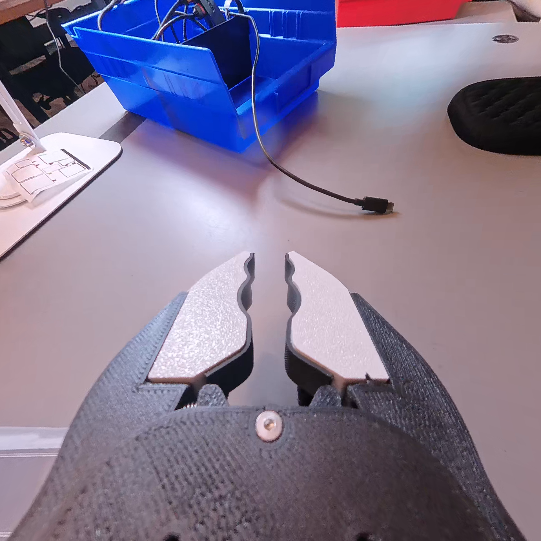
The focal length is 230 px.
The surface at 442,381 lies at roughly 5.6 inches from the camera.
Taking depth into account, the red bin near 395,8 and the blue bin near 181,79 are 24.1 inches apart.
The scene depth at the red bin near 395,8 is 20.4 inches.
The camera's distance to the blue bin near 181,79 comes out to 9.5 inches.
